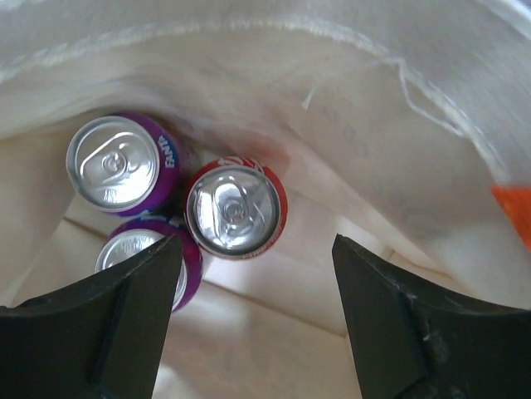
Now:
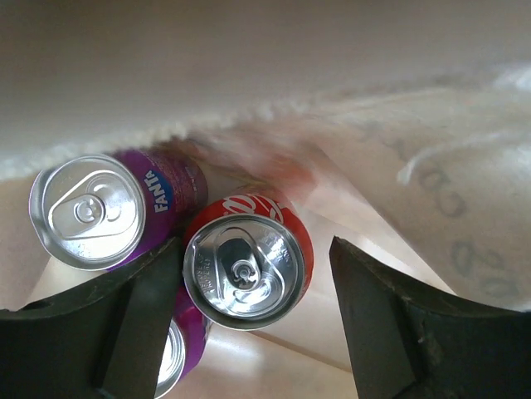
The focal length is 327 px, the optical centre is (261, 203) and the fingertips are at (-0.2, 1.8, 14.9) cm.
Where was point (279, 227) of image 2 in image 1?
[261, 177]
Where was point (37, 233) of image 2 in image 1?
[71, 180]
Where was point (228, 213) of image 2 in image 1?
[222, 166]
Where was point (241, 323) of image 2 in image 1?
[230, 254]
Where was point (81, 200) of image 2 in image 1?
[108, 155]
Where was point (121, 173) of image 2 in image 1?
[141, 135]
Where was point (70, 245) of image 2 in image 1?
[97, 191]
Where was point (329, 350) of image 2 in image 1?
[304, 310]
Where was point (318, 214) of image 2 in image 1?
[293, 190]
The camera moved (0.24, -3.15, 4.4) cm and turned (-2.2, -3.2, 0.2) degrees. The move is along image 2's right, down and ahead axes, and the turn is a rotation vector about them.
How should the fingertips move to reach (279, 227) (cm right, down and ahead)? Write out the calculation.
In image 1: (261, 177)
Lens distortion: small
With the camera's turn undone = (261, 177) rotated by (2.2, 3.2, -0.2) degrees = (279, 164)
Disparity in y = 164 − 227 = -63 px
Pixels from centre = 164 − 203 = -39 px
Depth = (focal length × move down − pixels from centre × move ahead) ÷ disparity = (327 × (-3.15) − (-39) × 4.4) ÷ (-63) = (-1030.05 − (-171.6)) ÷ (-63) = -858.45 ÷ (-63) = 13.6 cm
Right of the camera = (x − centre x) × depth ÷ focal length = (279 − 261) × 13.6 ÷ 327 = 0.7 cm
Down from the camera = (y − centre y) × depth ÷ focal length = (227 − 203) × 13.6 ÷ 327 = 1.0 cm
Offset = (right, down, depth) − fingertips = (0.7, 1.0, 13.6) − (-0.2, 1.8, 14.9) = (0.9, -0.8, -1.3) cm
Between the fingers? maybe
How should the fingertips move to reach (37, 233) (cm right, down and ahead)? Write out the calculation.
In image 1: (71, 180)
Lens distortion: small
With the camera's turn undone = (71, 180) rotated by (2.2, 3.2, -0.2) degrees = (94, 169)
Disparity in y = 169 − 233 = -64 px
Pixels from centre = 169 − 203 = -34 px
Depth = (focal length × move down − pixels from centre × move ahead) ÷ disparity = (327 × (-3.15) − (-34) × 4.4) ÷ (-64) = (-1030.05 − (-149.6)) ÷ (-64) = -880.45 ÷ (-64) = 13.8 cm
Right of the camera ≈ -9.6 cm
Down from the camera ≈ 1.3 cm
Offset = (right, down, depth) − fingertips = (-9.6, 1.3, 13.8) − (-0.2, 1.8, 14.9) = (-9.4, -0.5, -1.1) cm
Between the fingers? no
